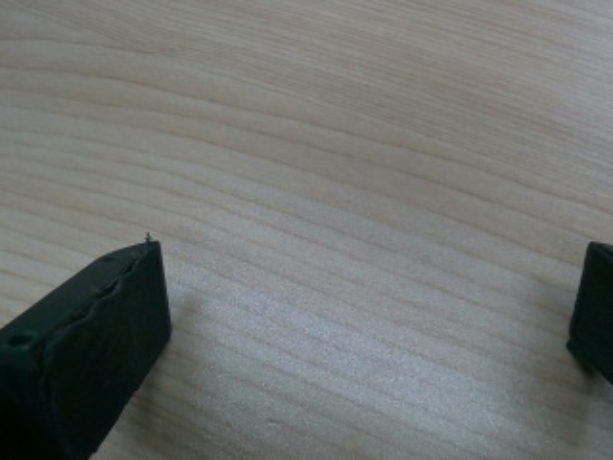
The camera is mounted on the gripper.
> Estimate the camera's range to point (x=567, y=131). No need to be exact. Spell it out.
Twelve centimetres.
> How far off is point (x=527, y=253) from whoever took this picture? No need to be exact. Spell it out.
Ten centimetres.
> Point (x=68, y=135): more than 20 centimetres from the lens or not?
No.
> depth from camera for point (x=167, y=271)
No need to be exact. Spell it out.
Eleven centimetres.
